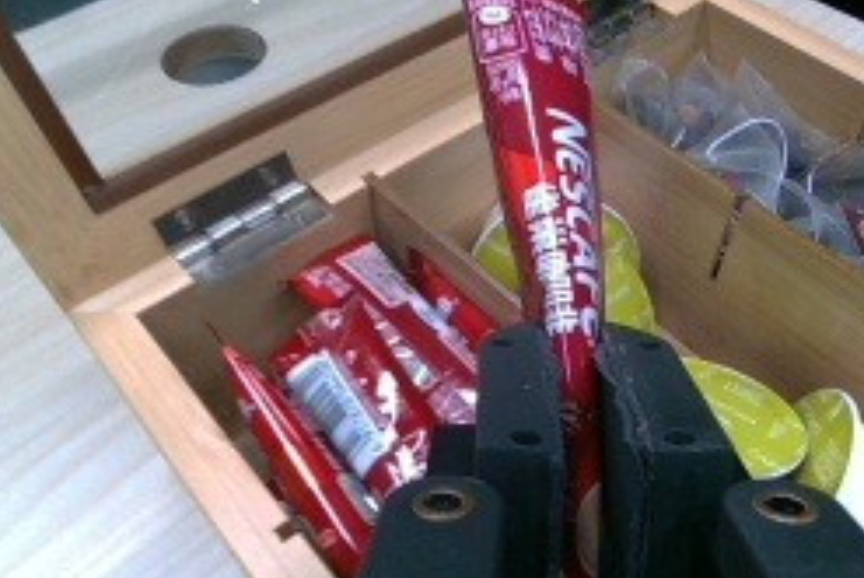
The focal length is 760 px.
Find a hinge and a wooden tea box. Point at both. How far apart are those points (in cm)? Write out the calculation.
Hinge: pixel (243, 218), depth ≈ 19.5 cm
Wooden tea box: pixel (33, 99), depth ≈ 16.2 cm
Offset across the image ≈ 3.9 cm
Depth offset = 19.5 − 16.2 = 3.3 cm
Straight-line distance = √(offset across the image² + depth offset²) = √(3.9² + 3.3²) = 5.1 cm
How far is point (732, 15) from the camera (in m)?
0.25
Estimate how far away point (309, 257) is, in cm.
20.1
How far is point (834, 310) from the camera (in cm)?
19.7
